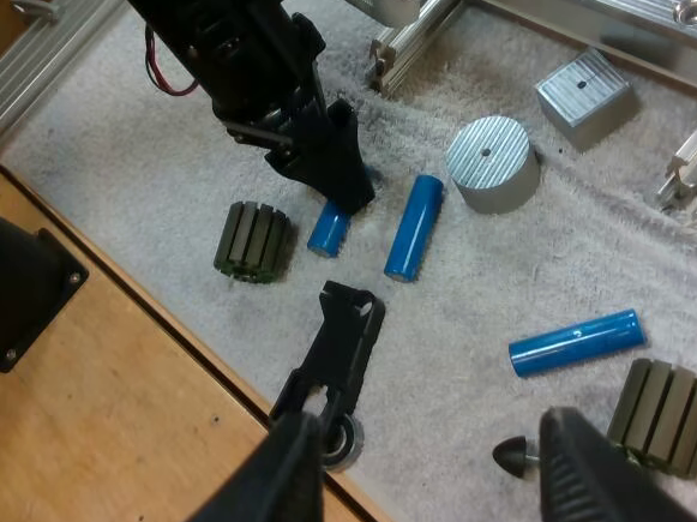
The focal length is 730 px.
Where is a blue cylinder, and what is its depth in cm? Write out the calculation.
Pixel: (606, 335)
Edges: (511, 361), (639, 325)
Span in the image = √((639 − 511)² + (361 − 325)²) = 133 px
Physical span ≈ 6.4 cm
Distance = focal length × physical span / span in the image = 730 × 6.4 / 133 = 35.1 cm
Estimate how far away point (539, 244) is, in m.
0.410
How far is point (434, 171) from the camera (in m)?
0.461
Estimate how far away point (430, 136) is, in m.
0.476
